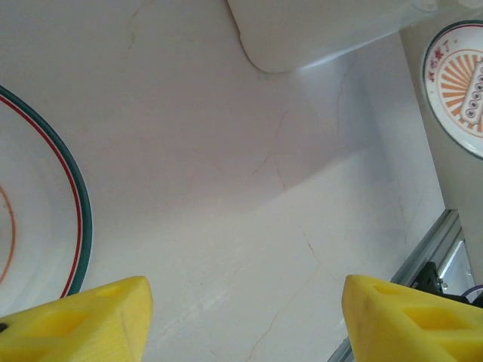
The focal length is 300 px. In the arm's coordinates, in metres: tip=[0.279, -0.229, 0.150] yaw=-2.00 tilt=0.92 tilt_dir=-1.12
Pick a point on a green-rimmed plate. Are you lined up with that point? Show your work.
Green-rimmed plate: pixel (46, 219)
Where the gripper would land if lowered vertically: (116, 268)
Error right in the picture: about -0.043 m
Error up in the picture: about 0.030 m
Picture right, in the arm's axes = (cos(yaw), sin(yaw)) = (cos(-2.00), sin(-2.00)) = (-0.416, -0.909)
Picture up, in the arm's axes = (-sin(yaw), cos(yaw)) = (0.909, -0.416)
Move = error right * picture right + error up * picture up = -0.043 * (-0.416, -0.909) + 0.030 * (0.909, -0.416) = (0.045, 0.027) m
Target = tip + move = (0.279, -0.229) + (0.045, 0.027) = (0.324, -0.202) m
Length of the move = sqrt(0.045^2 + 0.027^2) = 0.052 m
Lined up (within 0.02 m)? 0.052 >= 0.02, so no
